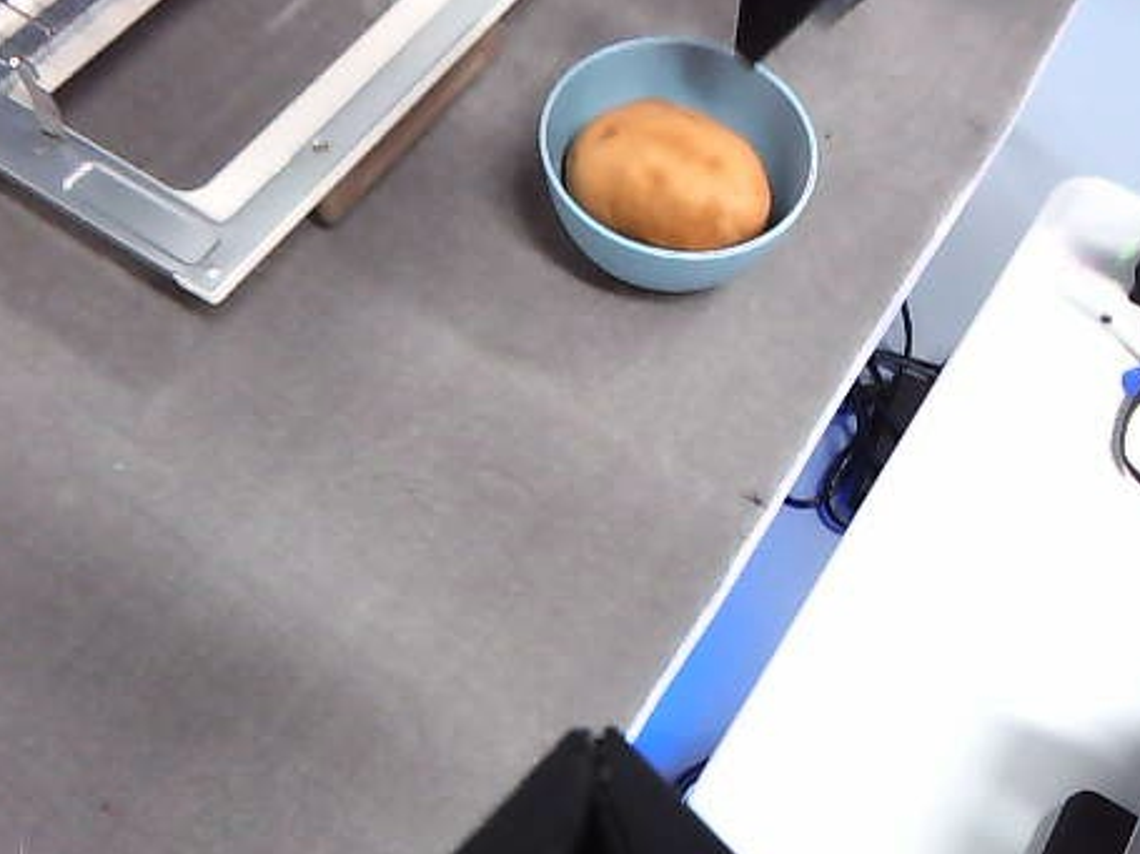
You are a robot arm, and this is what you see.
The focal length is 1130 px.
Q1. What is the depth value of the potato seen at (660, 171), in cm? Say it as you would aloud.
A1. Forty-eight centimetres

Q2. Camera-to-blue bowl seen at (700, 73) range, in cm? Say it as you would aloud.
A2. Fifty-two centimetres

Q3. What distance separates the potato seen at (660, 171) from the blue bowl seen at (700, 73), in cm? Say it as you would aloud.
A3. Seven centimetres

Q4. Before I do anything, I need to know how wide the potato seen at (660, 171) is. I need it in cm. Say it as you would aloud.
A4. Six centimetres

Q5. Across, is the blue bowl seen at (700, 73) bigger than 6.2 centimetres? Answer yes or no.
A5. Yes

